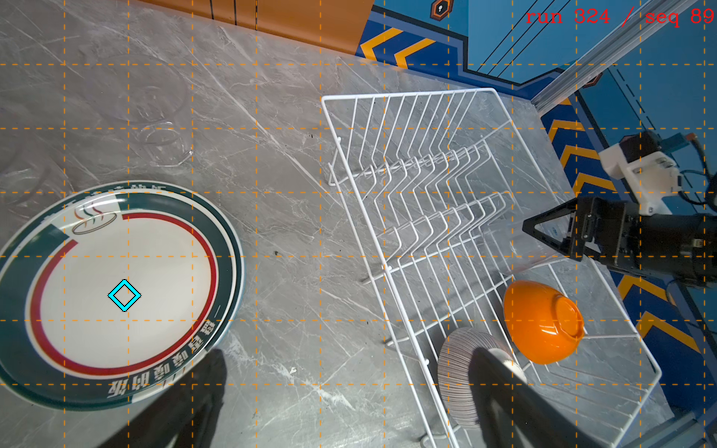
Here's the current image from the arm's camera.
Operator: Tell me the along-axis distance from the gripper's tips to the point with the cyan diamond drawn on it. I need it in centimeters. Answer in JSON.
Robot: {"result_cm": 12.8}
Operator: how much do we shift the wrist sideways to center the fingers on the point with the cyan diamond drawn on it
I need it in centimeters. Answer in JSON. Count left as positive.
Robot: {"left_cm": 21.5}
